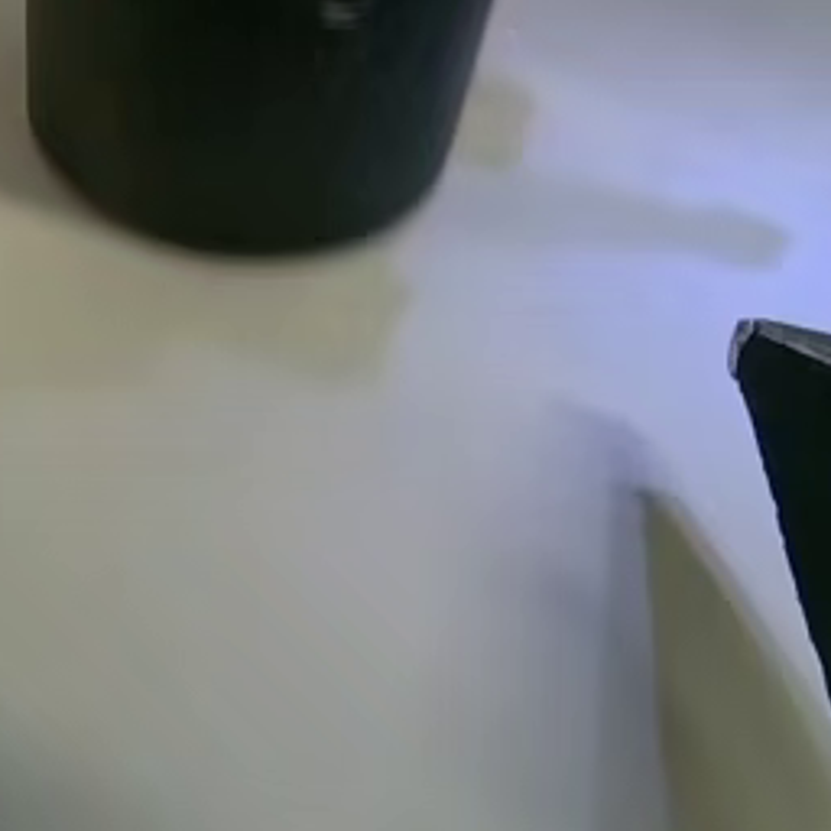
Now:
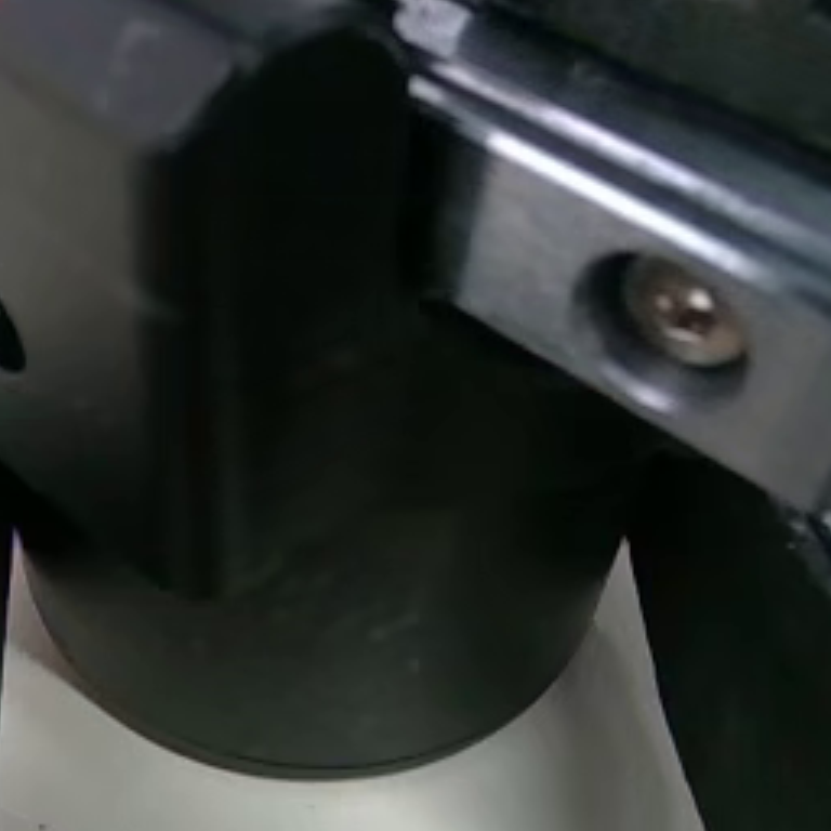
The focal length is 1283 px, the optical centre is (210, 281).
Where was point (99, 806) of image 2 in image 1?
[130, 315]
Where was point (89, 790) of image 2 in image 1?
[122, 307]
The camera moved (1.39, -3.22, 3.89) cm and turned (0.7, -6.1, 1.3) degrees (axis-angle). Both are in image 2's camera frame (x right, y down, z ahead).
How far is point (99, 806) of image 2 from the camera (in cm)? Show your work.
Same point in image 1: (130, 315)
Lens distortion: small
Without the rotation = (130, 315) rotated by (-0.7, 6.1, -1.3) degrees = (268, 331)
Parallax in y = 331 − 806 = -475 px
Pixels from centre = 331 − 281 = 50 px
Depth = (focal length × move down − pixels from centre × move ahead) ÷ parallax = (1283 × (-3.22) − 50 × 3.89) ÷ (-475) = (-4131.26 − 194.5) ÷ (-475) = -4325.76 ÷ (-475) = 9.1 cm
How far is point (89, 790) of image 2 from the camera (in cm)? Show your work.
Same point in image 1: (122, 307)
Lens distortion: small
Without the rotation = (122, 307) rotated by (-0.7, 6.1, -1.3) degrees = (260, 323)
Parallax in y = 323 − 790 = -467 px
Pixels from centre = 323 − 281 = 42 px
Depth = (focal length × move down − pixels from centre × move ahead) ÷ parallax = (1283 × (-3.22) − 42 × 3.89) ÷ (-467) = (-4131.26 − 163.38) ÷ (-467) = -4294.64 ÷ (-467) = 9.2 cm
